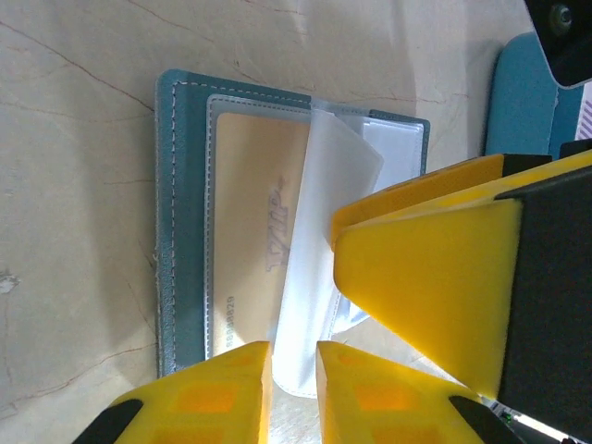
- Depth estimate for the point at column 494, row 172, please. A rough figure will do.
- It's about 12 cm away.
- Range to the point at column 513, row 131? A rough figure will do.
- Maybe 26 cm.
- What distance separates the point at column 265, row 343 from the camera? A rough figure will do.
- 9 cm, roughly.
